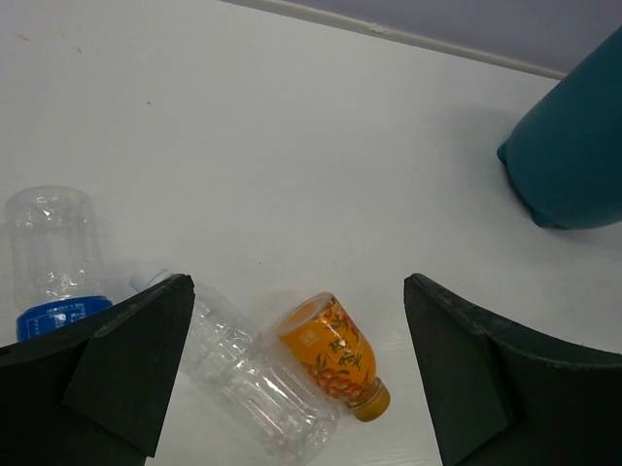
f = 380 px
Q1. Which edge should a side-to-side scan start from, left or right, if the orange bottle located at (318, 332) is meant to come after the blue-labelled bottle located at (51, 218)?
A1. left

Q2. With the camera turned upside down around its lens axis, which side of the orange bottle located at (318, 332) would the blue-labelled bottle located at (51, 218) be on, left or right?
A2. right

